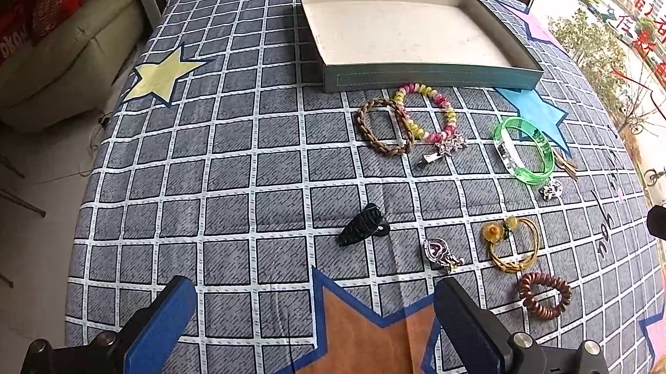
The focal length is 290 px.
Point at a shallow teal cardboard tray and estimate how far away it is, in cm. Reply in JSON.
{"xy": [378, 34], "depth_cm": 30.9}
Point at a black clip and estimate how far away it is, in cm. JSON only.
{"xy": [368, 223], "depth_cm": 19.1}
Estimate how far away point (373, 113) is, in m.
0.256
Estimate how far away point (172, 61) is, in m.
0.312
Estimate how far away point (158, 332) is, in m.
0.078
